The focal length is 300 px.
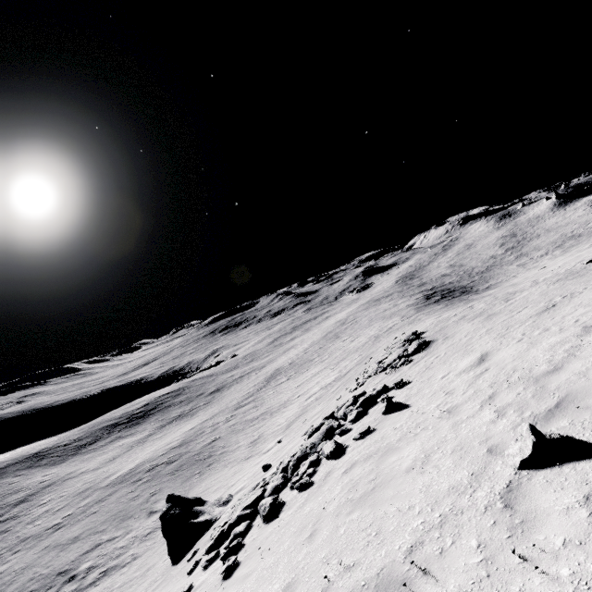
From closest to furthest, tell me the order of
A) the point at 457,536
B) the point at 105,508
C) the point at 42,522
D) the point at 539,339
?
1. the point at 457,536
2. the point at 539,339
3. the point at 105,508
4. the point at 42,522

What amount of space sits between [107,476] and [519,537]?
130 ft

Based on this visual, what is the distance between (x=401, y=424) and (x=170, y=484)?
2231 cm

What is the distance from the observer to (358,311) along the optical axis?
7162 cm

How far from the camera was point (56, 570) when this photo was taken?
18.5 m

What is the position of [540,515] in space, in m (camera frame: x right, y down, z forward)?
(3.10, 2.79, 3.75)

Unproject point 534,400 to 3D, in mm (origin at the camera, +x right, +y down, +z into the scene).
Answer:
(5014, 2210, 6230)

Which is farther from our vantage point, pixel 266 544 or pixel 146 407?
pixel 146 407

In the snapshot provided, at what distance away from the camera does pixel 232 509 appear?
1323cm

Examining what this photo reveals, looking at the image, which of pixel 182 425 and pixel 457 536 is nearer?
pixel 457 536

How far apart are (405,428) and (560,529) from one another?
558cm

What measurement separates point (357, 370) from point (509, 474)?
22.8 meters

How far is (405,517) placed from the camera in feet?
17.1

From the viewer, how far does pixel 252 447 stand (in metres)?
24.1

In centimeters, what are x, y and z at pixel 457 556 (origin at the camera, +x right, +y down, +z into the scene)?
(213, 343, 390)

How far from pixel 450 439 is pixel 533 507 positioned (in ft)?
9.55

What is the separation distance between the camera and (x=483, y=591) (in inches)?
130

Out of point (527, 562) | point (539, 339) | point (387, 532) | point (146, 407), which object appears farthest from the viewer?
point (146, 407)

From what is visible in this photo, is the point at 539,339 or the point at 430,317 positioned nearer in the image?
the point at 539,339

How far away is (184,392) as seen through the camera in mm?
65938

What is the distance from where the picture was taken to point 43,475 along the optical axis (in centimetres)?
4094

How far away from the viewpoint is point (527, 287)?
21.9 m

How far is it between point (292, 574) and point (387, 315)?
43.2 metres
